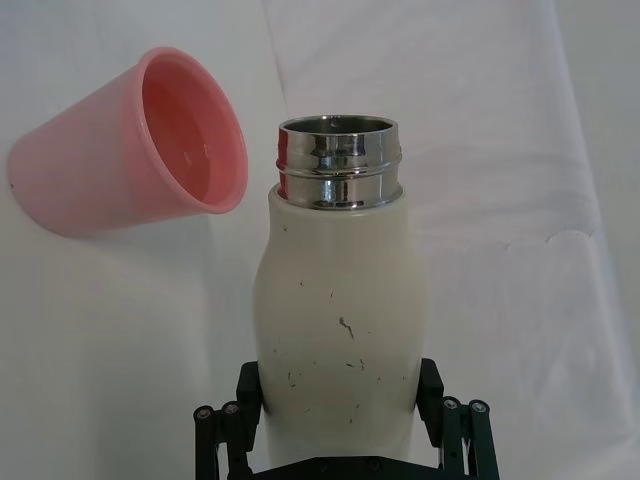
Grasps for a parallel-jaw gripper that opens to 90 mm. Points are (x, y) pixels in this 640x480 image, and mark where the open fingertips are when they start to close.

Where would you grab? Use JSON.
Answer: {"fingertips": [[91, 46], [193, 244]]}

